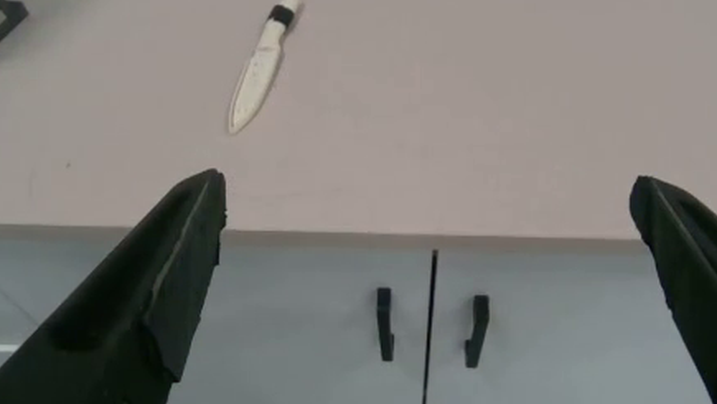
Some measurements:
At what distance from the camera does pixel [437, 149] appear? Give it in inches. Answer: 16.1 in
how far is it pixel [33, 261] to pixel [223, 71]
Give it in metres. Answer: 0.215 m
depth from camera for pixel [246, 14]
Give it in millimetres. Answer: 549 mm
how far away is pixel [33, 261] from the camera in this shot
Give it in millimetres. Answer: 431 mm
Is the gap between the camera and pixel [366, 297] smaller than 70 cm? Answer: yes
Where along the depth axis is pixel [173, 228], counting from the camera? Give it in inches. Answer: 4.1 in
